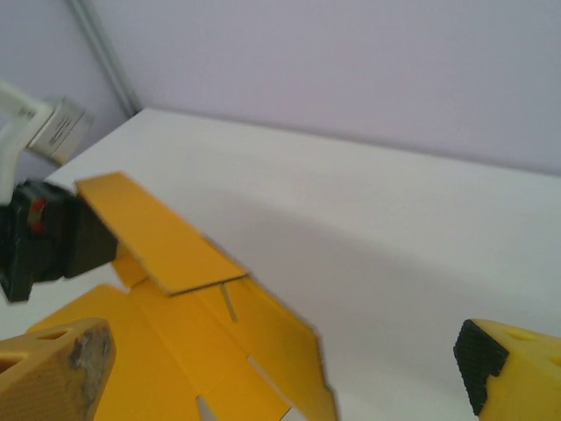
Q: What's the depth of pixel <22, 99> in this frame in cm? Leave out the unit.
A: 21.7
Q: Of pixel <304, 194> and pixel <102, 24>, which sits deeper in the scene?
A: pixel <102, 24>
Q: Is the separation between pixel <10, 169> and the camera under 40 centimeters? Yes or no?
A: yes
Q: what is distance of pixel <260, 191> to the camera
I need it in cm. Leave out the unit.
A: 52.5
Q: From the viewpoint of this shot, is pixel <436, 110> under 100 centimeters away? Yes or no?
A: yes
